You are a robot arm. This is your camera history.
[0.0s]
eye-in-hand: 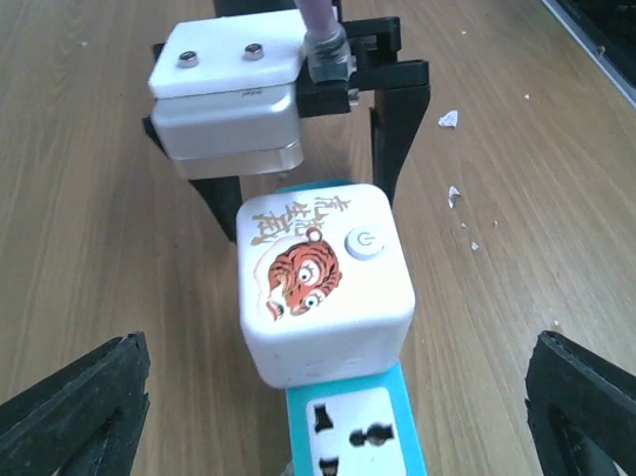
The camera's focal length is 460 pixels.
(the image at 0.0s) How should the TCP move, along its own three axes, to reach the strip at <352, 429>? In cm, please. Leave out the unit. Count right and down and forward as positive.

(0.7, 8.4, 5.0)

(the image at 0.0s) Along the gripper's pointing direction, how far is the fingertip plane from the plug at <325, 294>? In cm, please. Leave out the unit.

4.8

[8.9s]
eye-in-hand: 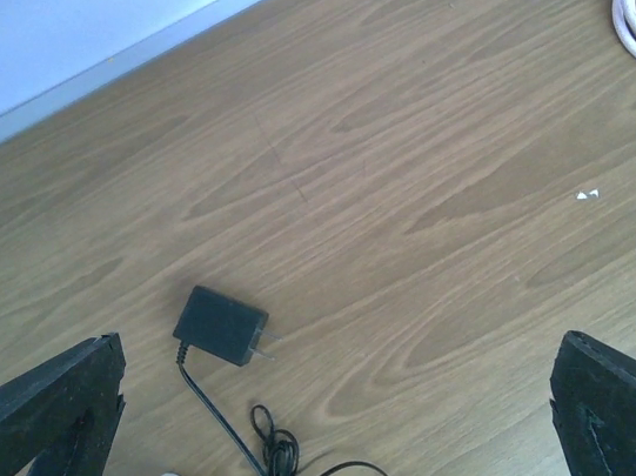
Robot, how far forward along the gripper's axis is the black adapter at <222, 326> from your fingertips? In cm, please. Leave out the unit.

15.3

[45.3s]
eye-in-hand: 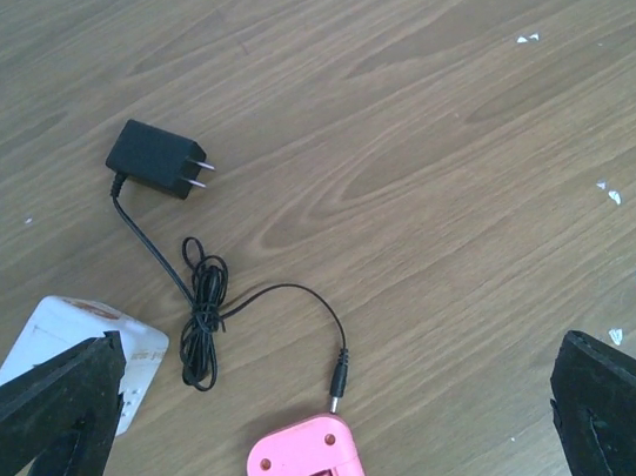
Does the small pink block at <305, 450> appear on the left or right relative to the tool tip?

left

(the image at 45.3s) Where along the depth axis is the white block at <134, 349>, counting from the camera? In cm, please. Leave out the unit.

23.0

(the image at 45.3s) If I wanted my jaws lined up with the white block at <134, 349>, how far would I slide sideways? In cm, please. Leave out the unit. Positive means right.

-10.0

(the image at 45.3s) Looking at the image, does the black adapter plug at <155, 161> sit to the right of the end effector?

no

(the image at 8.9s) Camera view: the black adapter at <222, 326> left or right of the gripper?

left

